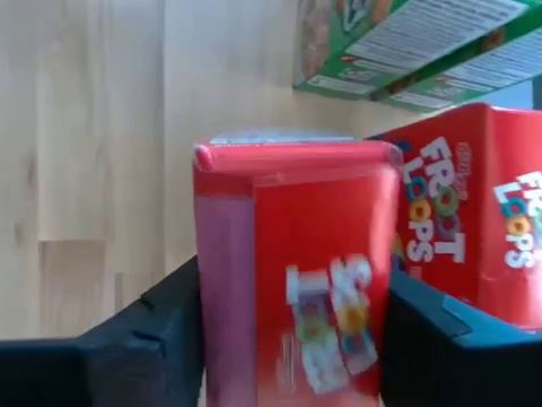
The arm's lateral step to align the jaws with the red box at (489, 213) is 6.0cm to the right.
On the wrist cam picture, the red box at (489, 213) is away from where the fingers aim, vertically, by 1.5cm up.
